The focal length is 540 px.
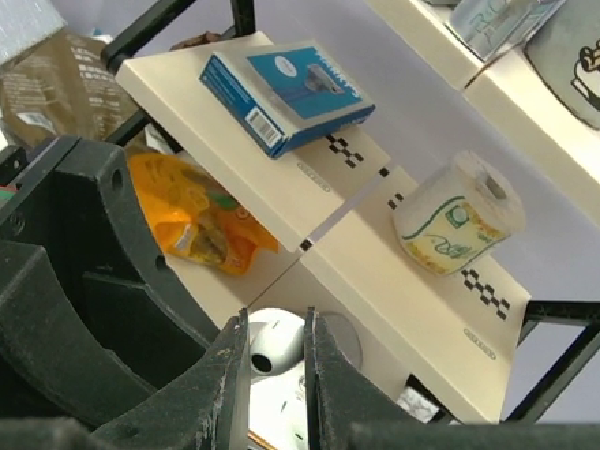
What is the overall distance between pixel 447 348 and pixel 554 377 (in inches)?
3.91

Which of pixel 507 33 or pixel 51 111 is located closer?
pixel 507 33

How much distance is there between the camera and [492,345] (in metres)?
0.540

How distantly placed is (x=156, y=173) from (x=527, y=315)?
46.9cm

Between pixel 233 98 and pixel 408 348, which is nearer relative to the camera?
pixel 408 348

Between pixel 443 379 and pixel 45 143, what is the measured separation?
1.302 ft

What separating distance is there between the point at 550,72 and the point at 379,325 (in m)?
0.253

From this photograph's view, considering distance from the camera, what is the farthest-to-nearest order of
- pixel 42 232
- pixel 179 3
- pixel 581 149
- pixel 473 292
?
pixel 473 292, pixel 179 3, pixel 581 149, pixel 42 232

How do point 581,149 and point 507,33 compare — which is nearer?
point 507,33

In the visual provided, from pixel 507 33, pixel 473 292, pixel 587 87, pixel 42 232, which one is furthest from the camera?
pixel 473 292

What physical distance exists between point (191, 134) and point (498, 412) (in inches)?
14.61

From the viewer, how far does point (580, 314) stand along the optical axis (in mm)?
525

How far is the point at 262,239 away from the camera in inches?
27.29

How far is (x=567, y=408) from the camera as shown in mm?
760

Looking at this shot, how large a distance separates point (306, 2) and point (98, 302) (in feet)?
2.189

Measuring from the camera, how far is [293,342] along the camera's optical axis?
0.494ft

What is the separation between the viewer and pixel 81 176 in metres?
0.141

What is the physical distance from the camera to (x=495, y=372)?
50.9 cm

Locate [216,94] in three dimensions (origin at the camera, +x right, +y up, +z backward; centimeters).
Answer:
(-8.2, 12.7, -53.3)

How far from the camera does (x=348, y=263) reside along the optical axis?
486mm

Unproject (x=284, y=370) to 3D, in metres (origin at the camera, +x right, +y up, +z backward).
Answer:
(-0.005, -0.043, -0.156)

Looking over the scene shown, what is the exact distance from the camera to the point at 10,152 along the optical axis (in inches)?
5.65

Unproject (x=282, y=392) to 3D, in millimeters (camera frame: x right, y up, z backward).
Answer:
(-5, -52, -165)
